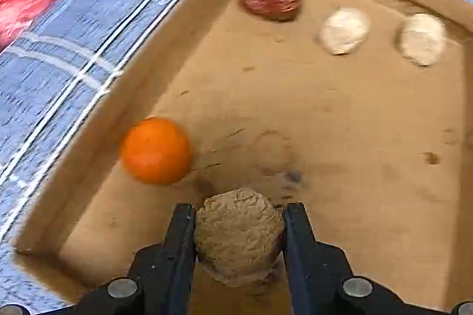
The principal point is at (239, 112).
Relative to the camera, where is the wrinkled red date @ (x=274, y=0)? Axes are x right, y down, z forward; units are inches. (0.9, -3.0, 9.8)
